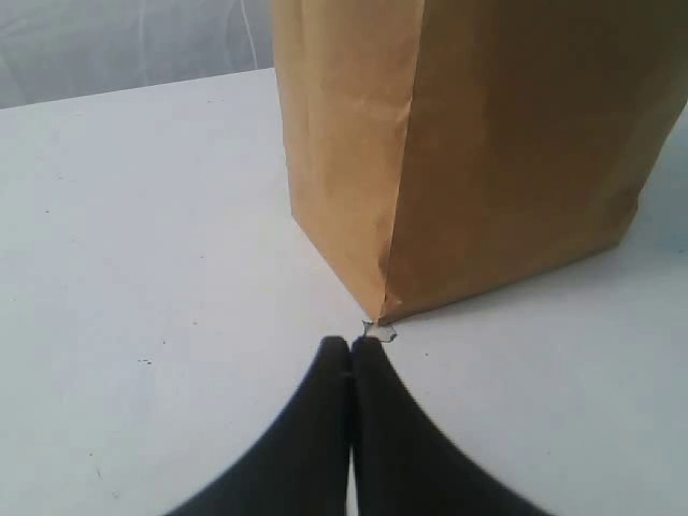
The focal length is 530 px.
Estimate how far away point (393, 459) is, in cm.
7.1
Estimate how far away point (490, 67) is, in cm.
23.5
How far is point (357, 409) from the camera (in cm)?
8.8
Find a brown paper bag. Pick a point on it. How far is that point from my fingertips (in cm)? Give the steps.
Where the fingertips would meet: pixel (349, 375), depth ≈ 12.0 cm
Brown paper bag: pixel (474, 142), depth ≈ 25.7 cm
Forward = object depth - fingertip depth = 25.7 - 12.0 = 13.7 cm
Right of the fingertips ≈ 6.3 cm
Down from the fingertips ≈ -7.6 cm
Distance = sqrt(forward^2 + right^2 + down^2) = sqrt(13.7^2 + 6.3^2 + (-7.6)^2) = 16.9 cm
